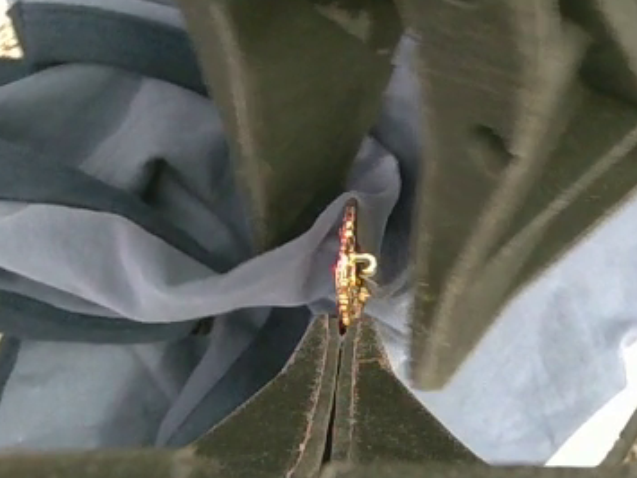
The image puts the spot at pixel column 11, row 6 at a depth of 229 mm.
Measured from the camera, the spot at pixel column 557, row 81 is 94 mm away.
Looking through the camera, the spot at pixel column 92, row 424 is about 248 mm away.
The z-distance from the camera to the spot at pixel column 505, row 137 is 99 mm.
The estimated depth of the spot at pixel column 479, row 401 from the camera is 318 mm.
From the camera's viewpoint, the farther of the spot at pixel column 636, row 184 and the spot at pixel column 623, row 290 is the spot at pixel column 623, row 290.
